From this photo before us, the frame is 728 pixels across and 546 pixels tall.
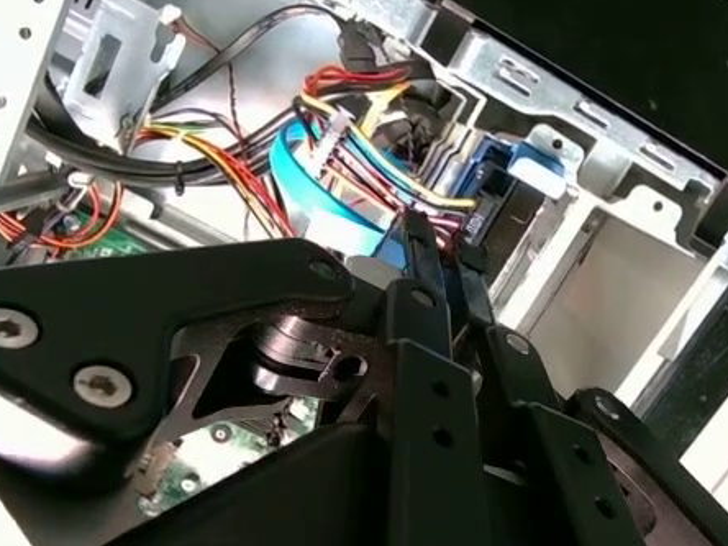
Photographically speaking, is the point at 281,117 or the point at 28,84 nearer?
the point at 28,84

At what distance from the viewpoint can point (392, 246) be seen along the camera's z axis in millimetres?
153

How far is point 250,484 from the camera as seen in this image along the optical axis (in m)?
0.072

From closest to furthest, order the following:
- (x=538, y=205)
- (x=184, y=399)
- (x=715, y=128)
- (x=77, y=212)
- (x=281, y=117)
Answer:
1. (x=184, y=399)
2. (x=715, y=128)
3. (x=538, y=205)
4. (x=281, y=117)
5. (x=77, y=212)

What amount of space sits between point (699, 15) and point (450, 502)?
0.489ft

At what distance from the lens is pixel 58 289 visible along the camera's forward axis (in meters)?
0.079

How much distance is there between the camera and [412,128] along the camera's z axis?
0.297 meters

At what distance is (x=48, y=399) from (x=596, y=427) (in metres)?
0.090

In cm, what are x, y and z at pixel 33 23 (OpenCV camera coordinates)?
(-8.8, -6.6, 18.0)

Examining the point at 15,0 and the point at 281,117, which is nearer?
the point at 15,0

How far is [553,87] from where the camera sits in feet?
0.566

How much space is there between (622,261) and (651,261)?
0.033 m

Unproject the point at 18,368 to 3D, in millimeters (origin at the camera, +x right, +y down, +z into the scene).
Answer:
(-35, 10, 66)

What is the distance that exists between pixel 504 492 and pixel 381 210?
0.115 meters

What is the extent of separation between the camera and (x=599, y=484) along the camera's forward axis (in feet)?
0.284

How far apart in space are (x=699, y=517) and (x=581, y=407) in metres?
0.027

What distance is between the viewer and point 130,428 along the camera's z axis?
0.067m

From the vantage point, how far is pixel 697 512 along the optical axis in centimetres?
9.8

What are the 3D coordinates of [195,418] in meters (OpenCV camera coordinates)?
(-0.025, 0.022, 0.099)

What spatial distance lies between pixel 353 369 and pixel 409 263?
0.118 ft

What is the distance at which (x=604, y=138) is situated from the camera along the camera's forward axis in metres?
0.177

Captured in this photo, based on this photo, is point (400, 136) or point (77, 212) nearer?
point (400, 136)

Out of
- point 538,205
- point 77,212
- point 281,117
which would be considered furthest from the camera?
point 77,212
